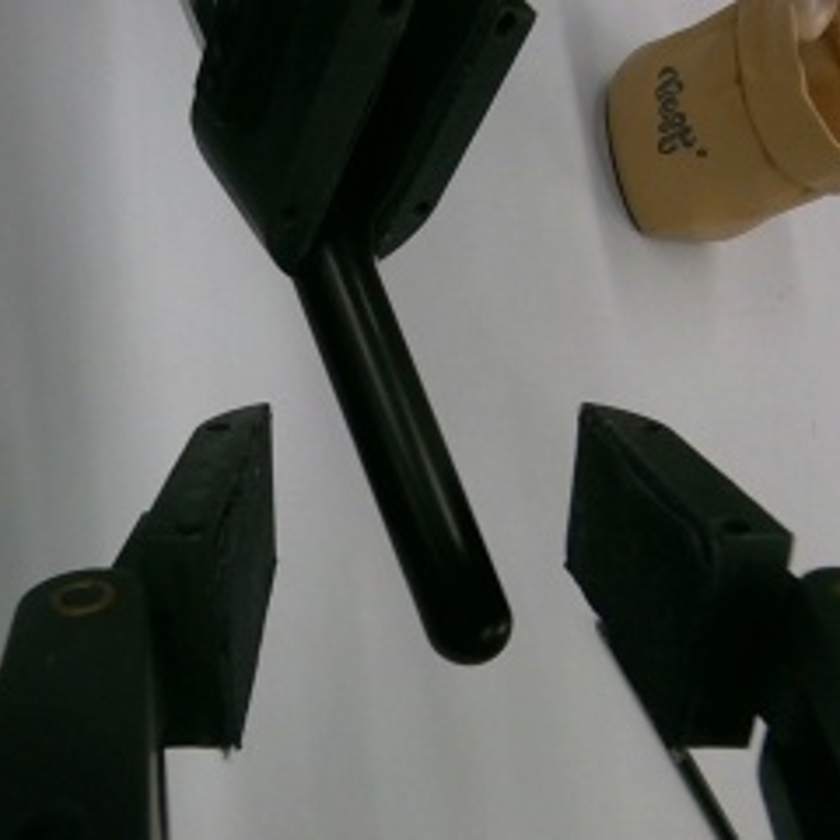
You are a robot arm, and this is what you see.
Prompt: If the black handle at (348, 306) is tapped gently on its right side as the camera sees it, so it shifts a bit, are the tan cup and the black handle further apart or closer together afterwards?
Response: further apart

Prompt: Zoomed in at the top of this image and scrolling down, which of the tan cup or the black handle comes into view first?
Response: the tan cup

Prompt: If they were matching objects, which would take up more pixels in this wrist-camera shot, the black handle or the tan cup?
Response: the black handle

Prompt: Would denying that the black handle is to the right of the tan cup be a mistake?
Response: no

